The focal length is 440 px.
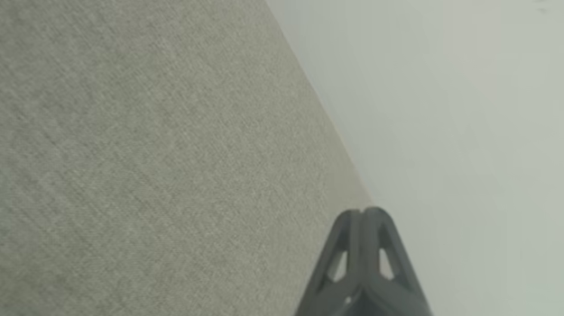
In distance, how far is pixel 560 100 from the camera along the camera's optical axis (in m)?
0.55

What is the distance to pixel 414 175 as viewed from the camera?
26.10 inches

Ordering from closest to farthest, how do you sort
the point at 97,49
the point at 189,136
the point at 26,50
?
the point at 26,50
the point at 97,49
the point at 189,136

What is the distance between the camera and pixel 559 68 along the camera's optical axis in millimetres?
525

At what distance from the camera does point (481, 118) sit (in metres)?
0.59

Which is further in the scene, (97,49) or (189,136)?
(189,136)

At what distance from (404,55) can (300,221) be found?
34.9cm

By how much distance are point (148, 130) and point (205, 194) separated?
0.04 m

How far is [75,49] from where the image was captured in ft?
0.68

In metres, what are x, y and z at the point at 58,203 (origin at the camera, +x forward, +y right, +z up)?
(0.177, -0.079, -0.017)

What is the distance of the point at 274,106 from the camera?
0.34m

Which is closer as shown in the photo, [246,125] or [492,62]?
[246,125]

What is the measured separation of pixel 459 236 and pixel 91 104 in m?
0.64

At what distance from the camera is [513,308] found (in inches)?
29.89

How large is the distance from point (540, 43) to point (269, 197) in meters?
0.44

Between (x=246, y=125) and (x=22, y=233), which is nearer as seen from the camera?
(x=22, y=233)

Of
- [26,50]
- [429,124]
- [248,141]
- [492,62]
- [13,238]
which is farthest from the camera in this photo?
[429,124]

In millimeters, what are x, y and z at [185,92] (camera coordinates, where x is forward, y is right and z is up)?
(256, -50, 35)

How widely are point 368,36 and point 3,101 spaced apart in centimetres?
47.0

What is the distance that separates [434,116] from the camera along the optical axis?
605 mm

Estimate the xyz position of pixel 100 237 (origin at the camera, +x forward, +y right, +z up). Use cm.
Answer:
(18.7, -6.8, -3.1)

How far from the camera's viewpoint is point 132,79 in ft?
0.75

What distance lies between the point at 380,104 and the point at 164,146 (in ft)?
1.44
